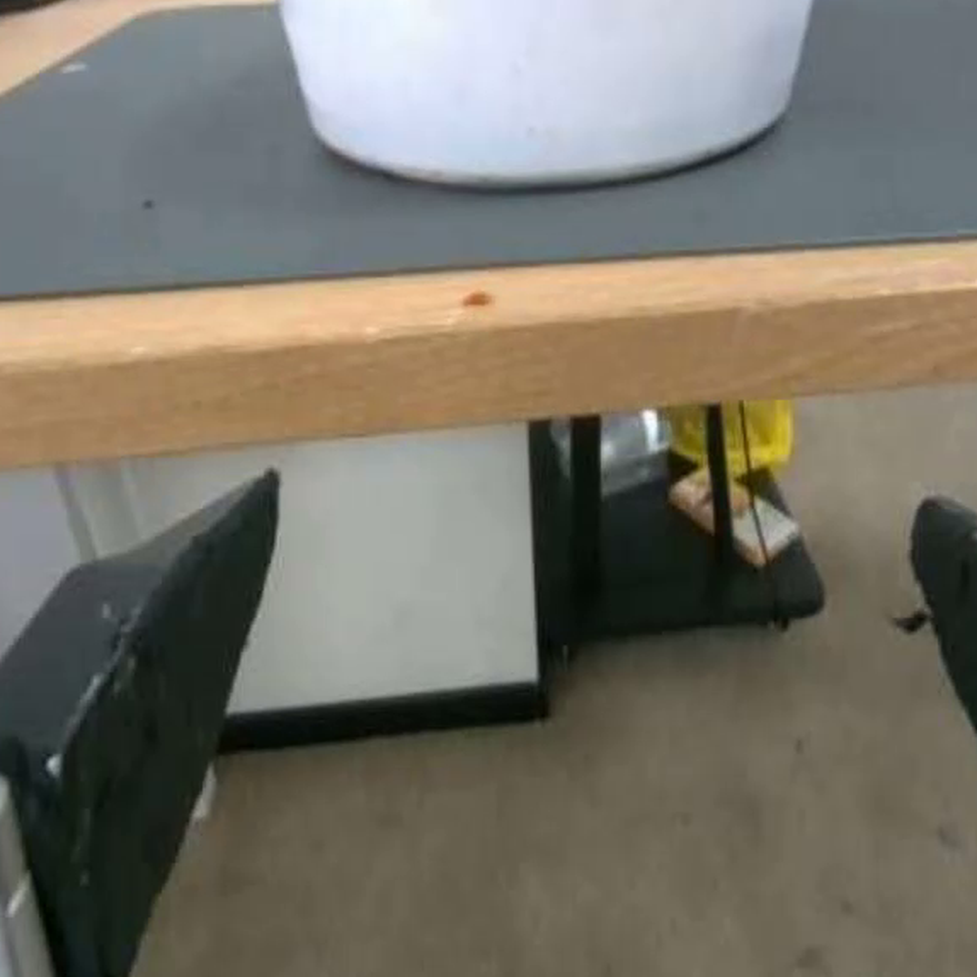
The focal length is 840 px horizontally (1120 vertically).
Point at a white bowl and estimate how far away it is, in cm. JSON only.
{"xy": [487, 48], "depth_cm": 24.2}
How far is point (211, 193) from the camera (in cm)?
28.5
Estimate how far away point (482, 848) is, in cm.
102.6
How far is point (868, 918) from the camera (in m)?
0.929
